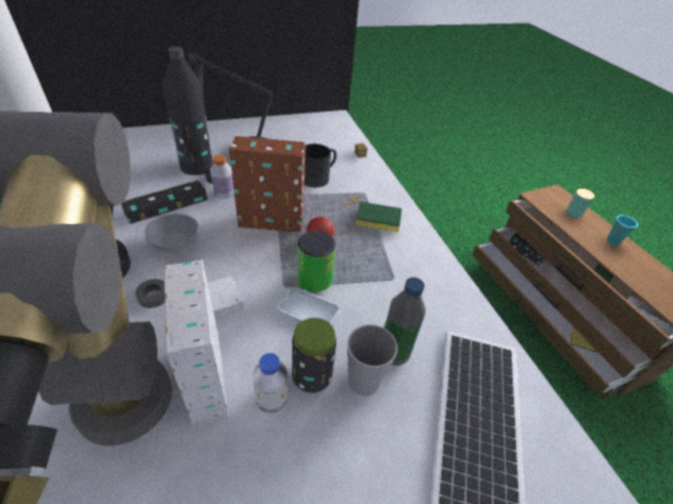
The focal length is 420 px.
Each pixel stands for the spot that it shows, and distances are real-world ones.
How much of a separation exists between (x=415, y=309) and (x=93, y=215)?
0.459 metres

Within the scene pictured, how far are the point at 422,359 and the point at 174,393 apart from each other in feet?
1.418

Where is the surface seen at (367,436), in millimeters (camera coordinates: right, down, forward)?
(49, 291, 661)

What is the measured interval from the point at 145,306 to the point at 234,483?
37.8cm

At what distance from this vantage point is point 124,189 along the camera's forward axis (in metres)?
0.527

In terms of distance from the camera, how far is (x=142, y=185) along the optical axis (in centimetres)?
108.7

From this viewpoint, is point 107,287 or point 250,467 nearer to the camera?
point 107,287

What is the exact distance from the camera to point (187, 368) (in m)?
0.553

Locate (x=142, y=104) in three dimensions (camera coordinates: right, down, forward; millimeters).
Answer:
(-583, -442, 1260)

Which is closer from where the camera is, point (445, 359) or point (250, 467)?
point (250, 467)

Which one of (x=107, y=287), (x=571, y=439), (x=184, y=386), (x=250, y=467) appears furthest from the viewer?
(x=571, y=439)

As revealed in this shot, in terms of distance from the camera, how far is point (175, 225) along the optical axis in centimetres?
96.1

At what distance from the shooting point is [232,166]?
87.6 cm

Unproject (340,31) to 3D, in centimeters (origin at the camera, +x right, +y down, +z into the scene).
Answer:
(1.2, -68.4, 129.8)

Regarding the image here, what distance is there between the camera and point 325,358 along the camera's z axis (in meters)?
0.637

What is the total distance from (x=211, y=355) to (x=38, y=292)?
0.232 metres

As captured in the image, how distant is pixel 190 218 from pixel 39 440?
67.6 centimetres

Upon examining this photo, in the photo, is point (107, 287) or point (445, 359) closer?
point (107, 287)

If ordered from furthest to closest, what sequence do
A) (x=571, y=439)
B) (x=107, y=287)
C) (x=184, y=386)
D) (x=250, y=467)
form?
1. (x=571, y=439)
2. (x=250, y=467)
3. (x=184, y=386)
4. (x=107, y=287)

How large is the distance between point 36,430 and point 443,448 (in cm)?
53.1

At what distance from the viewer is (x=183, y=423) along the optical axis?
65.5 centimetres

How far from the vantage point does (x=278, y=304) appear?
82.0 centimetres

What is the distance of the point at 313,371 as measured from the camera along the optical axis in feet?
2.145
